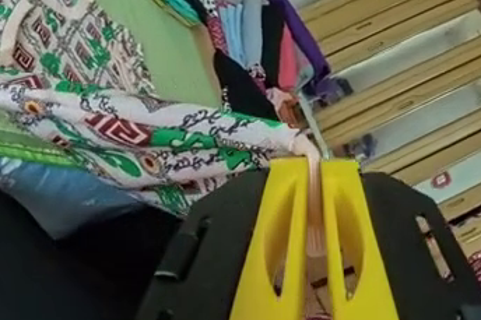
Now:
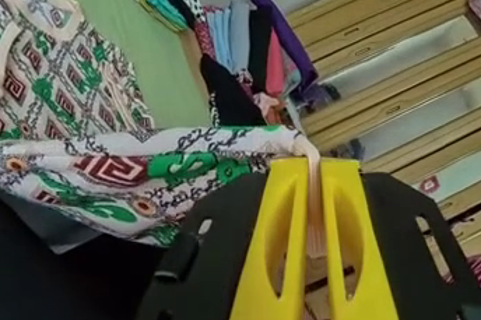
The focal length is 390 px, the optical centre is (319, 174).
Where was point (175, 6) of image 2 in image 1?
[188, 1]
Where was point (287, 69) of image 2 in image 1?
[299, 63]
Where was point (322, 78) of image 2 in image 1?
[334, 73]
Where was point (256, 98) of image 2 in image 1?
[269, 93]
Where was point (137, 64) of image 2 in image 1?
[146, 47]
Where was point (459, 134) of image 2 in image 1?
[471, 130]
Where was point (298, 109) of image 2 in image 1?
[311, 103]
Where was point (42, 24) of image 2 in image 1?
[52, 2]
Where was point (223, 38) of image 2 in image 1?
[235, 33]
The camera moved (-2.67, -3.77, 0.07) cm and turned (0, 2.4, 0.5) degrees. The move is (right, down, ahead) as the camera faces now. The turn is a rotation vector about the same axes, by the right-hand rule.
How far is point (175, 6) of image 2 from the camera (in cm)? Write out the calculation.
In image 1: (188, 1)
Lens distortion: too large to triangulate
Estimated depth ≈ 126.1 cm
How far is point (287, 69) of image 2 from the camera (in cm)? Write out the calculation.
In image 1: (299, 63)
Lens distortion: small
Corrected for the turn = (299, 63) rotated by (0, -2.4, -0.5) degrees = (282, 63)
Parallax in y = 63 − 69 = -6 px, too small to triangulate
Estimated depth ≈ 202.6 cm
